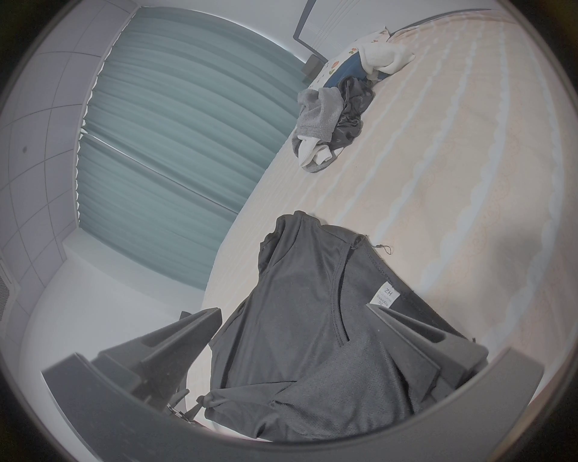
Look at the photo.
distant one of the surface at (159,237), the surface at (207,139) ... The surface at (159,237)
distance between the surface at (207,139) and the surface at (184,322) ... 1.730 metres
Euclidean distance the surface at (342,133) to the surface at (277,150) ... 1.358 metres
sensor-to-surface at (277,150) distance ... 1.478 metres
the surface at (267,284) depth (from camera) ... 0.311 metres
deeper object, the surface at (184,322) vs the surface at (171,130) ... The surface at (171,130)
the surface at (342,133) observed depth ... 0.288 metres
